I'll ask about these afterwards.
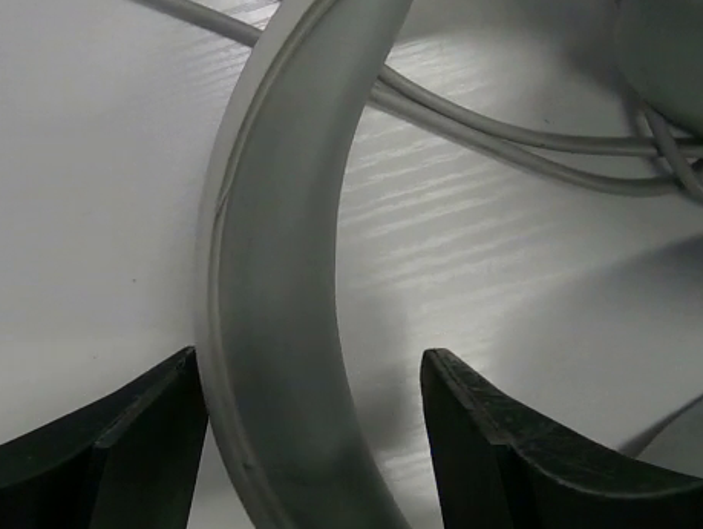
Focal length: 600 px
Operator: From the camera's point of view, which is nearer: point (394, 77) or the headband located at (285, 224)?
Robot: the headband located at (285, 224)
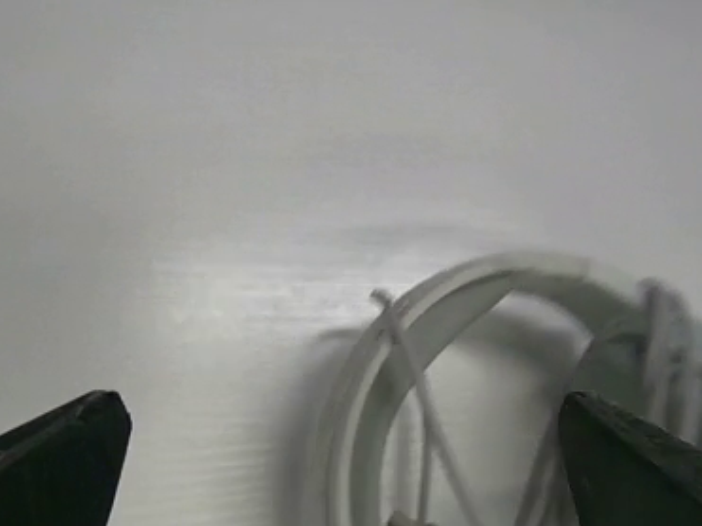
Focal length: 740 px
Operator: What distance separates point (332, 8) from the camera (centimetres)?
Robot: 35.1 centimeters
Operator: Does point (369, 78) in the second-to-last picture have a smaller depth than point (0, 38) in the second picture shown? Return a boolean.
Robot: true
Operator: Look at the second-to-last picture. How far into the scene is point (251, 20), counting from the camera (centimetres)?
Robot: 15.3 centimeters
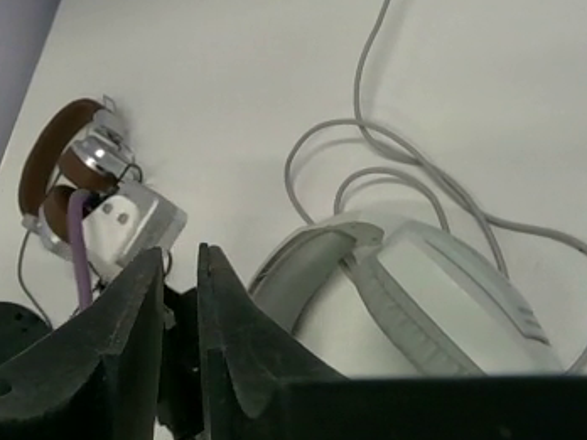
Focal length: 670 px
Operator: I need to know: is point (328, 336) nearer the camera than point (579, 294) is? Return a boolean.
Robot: false
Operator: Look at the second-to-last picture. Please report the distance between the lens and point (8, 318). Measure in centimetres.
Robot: 27.2 centimeters
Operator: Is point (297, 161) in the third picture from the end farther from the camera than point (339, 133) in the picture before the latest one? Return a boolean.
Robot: false
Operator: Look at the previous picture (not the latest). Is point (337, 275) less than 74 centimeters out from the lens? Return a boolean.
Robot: true
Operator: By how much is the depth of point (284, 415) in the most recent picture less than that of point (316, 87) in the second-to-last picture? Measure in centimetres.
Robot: 30.1 centimeters
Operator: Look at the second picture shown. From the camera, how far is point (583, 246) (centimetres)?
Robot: 35.7 centimeters
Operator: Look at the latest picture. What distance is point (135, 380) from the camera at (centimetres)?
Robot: 10.1 centimeters
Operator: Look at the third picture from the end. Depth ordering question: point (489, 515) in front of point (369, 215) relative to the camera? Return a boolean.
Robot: true
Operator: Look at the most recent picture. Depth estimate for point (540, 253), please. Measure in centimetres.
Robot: 40.2 centimeters
